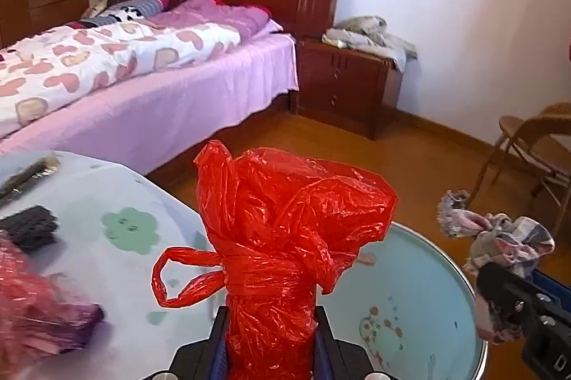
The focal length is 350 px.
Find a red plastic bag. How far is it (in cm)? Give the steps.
Pixel: (287, 256)
Edge pixels: (230, 359), (306, 157)
Size in the image = sqrt((306 - 230)^2 + (359 - 157)^2) = 216 px
True size: about 7.0 cm
Depth = focal length * true size / size in the image = 350 * 7.0 / 216 = 11.3 cm
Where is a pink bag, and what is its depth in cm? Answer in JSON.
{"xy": [35, 312], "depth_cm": 16.3}
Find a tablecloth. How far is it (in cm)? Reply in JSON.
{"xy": [135, 267], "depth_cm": 24.4}
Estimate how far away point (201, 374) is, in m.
0.08
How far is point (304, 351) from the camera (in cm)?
10.3
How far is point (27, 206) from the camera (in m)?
0.29
